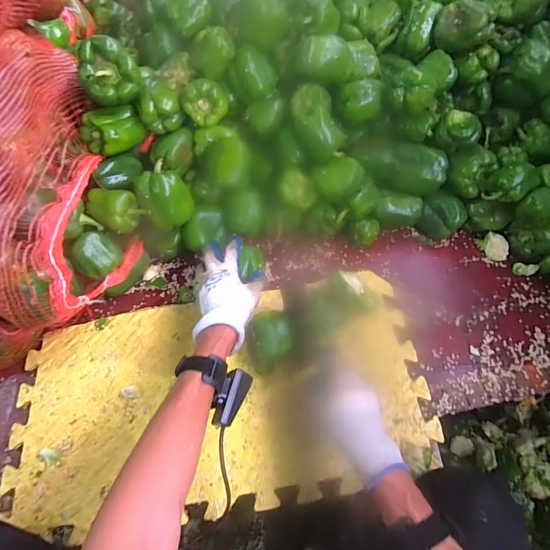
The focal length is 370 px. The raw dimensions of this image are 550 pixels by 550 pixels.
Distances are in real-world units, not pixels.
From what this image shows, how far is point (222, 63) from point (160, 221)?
26.6 cm

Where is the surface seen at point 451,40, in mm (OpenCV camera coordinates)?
(277, -367, 575)

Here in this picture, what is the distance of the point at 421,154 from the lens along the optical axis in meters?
0.61

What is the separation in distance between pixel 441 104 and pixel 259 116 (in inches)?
12.38

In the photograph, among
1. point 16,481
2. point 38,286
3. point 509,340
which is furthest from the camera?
point 509,340

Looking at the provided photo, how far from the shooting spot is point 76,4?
31.96 inches

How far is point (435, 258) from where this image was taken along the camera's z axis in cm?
66.3

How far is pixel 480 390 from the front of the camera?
54.3 centimetres

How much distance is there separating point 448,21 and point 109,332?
0.72 metres

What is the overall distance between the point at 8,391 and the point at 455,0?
3.042 ft

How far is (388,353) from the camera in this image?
0.56m

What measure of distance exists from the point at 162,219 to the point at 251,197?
5.88 inches

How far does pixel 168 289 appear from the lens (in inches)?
25.22

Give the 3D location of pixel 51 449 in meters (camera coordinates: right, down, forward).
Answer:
(-0.306, 0.238, 0.501)

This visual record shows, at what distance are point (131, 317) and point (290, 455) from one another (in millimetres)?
327

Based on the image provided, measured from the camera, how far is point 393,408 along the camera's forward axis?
51.9 centimetres

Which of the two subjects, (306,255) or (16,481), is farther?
(306,255)

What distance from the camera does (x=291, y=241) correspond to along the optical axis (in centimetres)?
68.4

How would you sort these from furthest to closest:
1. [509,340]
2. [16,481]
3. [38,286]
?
[509,340] > [16,481] > [38,286]

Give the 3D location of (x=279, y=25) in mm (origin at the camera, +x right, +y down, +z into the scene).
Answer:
(6, -383, 562)

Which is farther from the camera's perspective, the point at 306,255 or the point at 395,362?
the point at 306,255

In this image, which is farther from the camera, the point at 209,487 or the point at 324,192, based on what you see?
the point at 324,192

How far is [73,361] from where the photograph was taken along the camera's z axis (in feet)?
1.86
